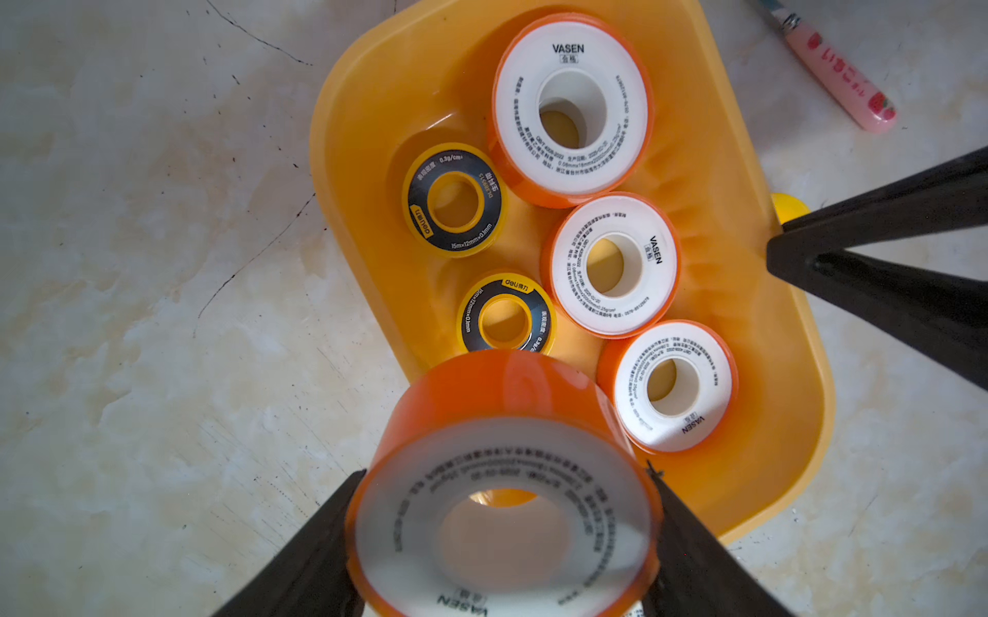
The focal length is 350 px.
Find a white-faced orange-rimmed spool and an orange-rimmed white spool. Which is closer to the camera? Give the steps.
White-faced orange-rimmed spool: at (670, 422), depth ≈ 18.8 cm
Orange-rimmed white spool: at (502, 420), depth ≈ 6.5 cm
Compare the depths: 6.5 < 18.8
Closer: orange-rimmed white spool
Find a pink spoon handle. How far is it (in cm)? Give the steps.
Location: (856, 93)
Endpoints: (791, 29), (890, 128)
Size in the image = sqrt((890 - 791)^2 + (128 - 29)^2) = 140 px
Physical size ≈ 7.9 cm
Distance from the camera = focal length * physical size / size in the image = 350 * 7.9 / 140 = 19.8 cm
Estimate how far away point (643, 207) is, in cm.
17.4
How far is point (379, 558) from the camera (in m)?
0.073
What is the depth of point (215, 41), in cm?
17.4
